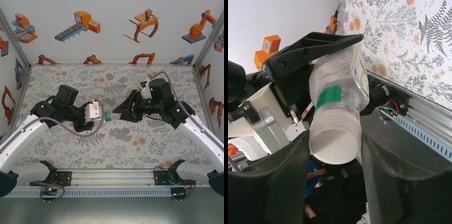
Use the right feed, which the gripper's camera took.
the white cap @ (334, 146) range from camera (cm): 13.3
